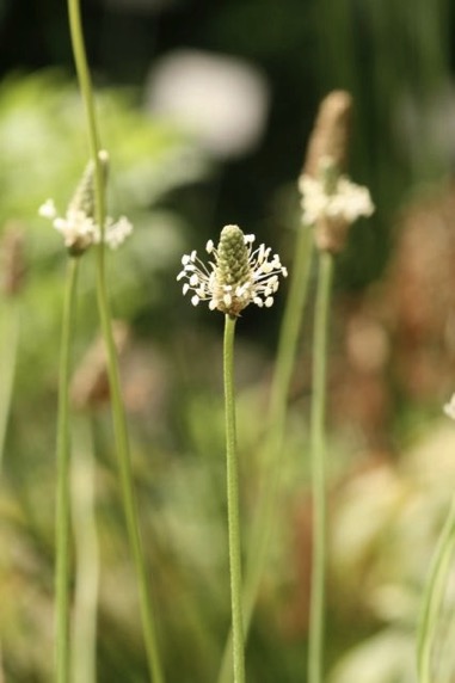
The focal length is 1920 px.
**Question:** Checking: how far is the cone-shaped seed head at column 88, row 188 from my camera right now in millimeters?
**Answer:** approx. 349mm

